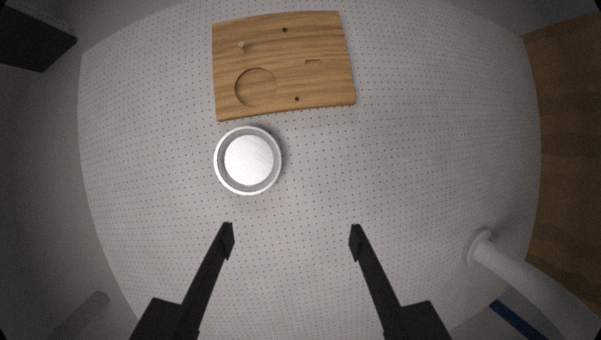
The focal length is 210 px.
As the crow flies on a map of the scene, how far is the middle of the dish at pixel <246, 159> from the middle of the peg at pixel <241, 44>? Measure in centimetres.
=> 15
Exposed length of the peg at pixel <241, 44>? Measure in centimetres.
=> 2
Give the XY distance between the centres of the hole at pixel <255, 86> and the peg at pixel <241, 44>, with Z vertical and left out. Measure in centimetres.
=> 6
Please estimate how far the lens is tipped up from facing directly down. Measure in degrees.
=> 8
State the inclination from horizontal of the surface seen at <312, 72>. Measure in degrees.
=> 0
